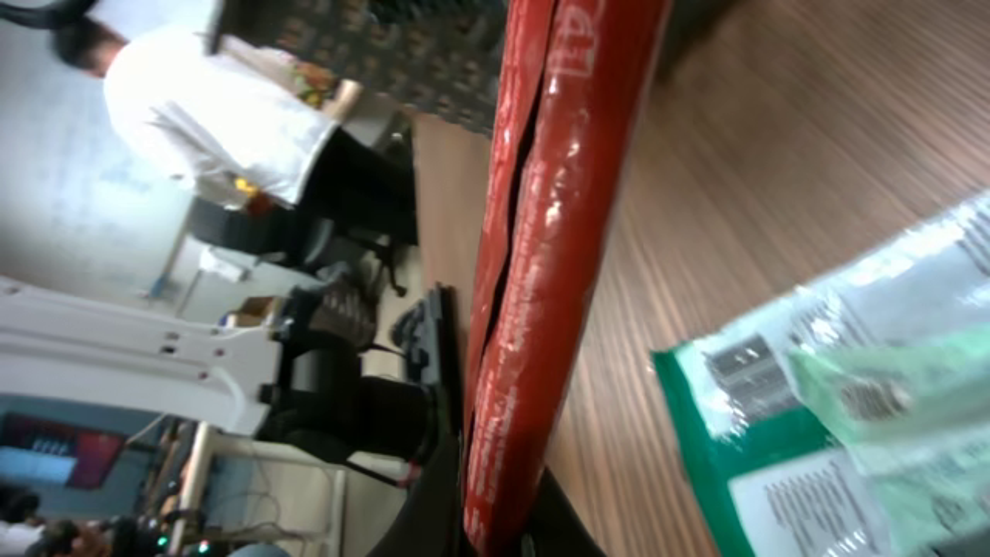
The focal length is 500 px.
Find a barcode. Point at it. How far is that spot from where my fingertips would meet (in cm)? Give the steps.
Where the fingertips would meet: at (488, 462), depth ~ 9.5 cm
Barcode: at (874, 403), depth ~ 16.9 cm
Forward = object depth - fingertip depth = 16.9 - 9.5 = 7.4 cm
Right of the fingertips ~ 13.1 cm
Down from the fingertips ~ 0.8 cm
Distance = sqrt(forward**2 + right**2 + down**2) = sqrt(7.4**2 + 13.1**2 + 0.8**2) = 15.1 cm
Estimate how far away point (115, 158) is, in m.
2.635
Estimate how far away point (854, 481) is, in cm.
19.6
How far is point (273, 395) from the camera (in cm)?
34.0
